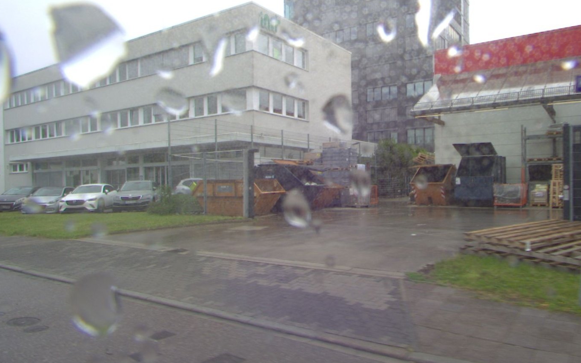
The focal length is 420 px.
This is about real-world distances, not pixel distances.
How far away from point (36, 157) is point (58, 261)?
36482 millimetres

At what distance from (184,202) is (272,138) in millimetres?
8489

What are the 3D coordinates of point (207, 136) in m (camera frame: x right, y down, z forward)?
(-5.11, -2.72, 26.86)

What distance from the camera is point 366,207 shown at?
21.0 metres

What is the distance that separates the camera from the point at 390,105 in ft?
209

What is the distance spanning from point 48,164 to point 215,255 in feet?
146

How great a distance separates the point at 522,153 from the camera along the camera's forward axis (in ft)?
67.9

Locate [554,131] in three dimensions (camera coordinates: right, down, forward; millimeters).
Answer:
(13213, -2433, 19731)

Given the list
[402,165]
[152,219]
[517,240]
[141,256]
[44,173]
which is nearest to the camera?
[517,240]

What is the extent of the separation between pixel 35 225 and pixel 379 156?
25107 millimetres

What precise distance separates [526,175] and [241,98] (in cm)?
2076

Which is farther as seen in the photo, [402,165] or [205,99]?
[402,165]

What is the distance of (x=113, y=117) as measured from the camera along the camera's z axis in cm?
3926

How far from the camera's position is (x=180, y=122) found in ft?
103

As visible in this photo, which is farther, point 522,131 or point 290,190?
point 522,131

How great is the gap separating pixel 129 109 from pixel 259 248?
2990 cm

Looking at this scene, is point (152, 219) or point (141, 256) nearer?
point (141, 256)

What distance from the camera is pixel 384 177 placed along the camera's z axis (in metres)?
34.1

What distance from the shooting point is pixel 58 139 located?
4213 cm

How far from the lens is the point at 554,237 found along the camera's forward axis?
6709 millimetres

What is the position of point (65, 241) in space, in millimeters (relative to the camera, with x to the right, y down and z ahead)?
(-5947, 1552, 11767)

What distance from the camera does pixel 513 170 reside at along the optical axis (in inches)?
877

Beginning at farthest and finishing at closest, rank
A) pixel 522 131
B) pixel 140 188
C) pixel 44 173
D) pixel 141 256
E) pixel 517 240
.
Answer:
pixel 44 173
pixel 140 188
pixel 522 131
pixel 141 256
pixel 517 240
